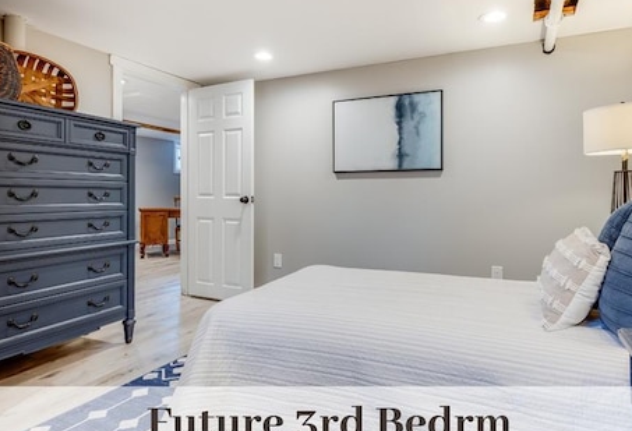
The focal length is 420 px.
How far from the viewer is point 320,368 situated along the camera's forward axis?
1414 mm

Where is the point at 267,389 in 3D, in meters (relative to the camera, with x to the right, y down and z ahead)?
(-0.17, 0.61, 1.49)

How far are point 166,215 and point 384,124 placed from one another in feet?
15.7

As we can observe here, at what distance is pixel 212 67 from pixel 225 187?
1.13 metres

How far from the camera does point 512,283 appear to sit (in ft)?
6.67

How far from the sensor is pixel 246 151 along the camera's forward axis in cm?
391

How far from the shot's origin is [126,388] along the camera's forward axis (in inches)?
90.4

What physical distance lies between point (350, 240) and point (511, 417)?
2.67 metres

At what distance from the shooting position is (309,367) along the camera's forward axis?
1428 millimetres

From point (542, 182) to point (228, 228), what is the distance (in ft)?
9.16

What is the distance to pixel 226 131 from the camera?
4.04m

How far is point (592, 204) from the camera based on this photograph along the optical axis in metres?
2.96

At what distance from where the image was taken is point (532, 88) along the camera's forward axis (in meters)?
3.08

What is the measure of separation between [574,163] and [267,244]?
9.16 feet

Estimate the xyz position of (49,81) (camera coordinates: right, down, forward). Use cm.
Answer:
(-179, -91, 282)

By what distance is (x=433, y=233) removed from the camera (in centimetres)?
348

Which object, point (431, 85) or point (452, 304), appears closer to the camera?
point (452, 304)

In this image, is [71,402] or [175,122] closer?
[71,402]

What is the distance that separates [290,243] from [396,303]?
251cm

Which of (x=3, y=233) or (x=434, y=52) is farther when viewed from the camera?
(x=434, y=52)

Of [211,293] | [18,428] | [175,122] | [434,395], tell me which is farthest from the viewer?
[175,122]

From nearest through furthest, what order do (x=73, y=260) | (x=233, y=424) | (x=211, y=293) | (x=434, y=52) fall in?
1. (x=233, y=424)
2. (x=73, y=260)
3. (x=434, y=52)
4. (x=211, y=293)

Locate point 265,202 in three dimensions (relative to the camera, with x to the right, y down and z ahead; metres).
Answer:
(-0.50, -0.13, 4.24)
